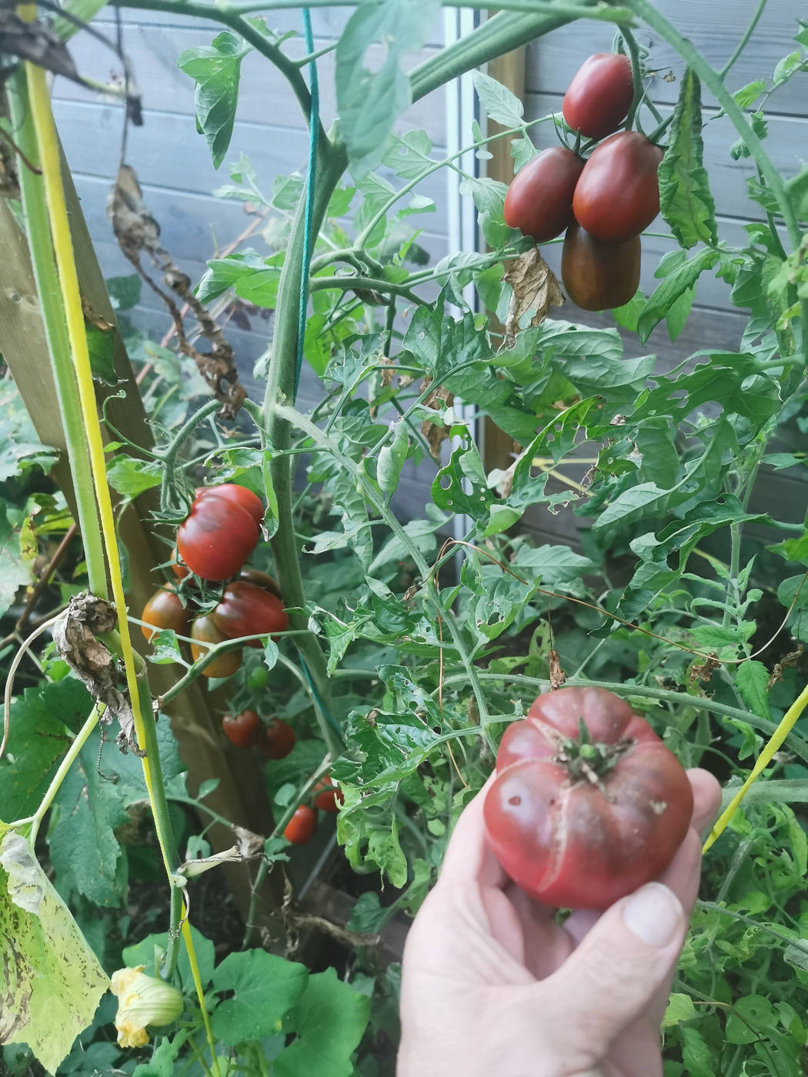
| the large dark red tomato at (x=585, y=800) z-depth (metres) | 0.338 |
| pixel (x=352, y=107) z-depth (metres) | 0.257 |
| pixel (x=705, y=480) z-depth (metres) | 0.422 |
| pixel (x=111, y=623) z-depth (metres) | 0.360 |
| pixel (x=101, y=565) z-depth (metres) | 0.350 |
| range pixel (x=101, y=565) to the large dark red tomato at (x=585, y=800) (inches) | 8.5 |
